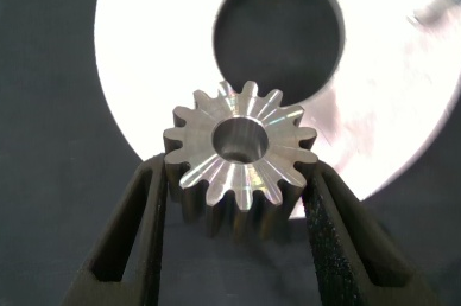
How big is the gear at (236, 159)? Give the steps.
True span ≈ 4.2 cm
Edges: (165, 159), (316, 159)
Span in the image = 316 - 165 = 151 px
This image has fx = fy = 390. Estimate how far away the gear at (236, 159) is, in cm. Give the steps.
Distance = focal length × true span / span in the image = 390 × 4.2 / 151 = 10.8 cm
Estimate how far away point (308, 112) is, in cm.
14.6
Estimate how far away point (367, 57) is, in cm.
14.2
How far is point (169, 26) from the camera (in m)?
0.14
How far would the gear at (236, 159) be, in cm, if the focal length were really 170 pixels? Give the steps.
Distance = focal length × true span / span in the image = 170 × 4.2 / 151 = 4.7 cm
